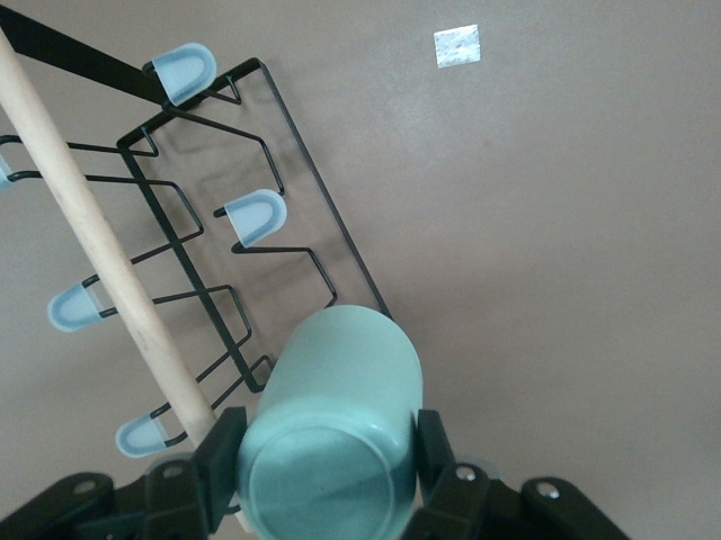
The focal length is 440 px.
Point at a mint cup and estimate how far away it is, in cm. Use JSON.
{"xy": [327, 466], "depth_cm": 12.7}
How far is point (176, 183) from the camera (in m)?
0.349
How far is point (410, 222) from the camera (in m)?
0.332
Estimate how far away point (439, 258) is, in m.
0.334
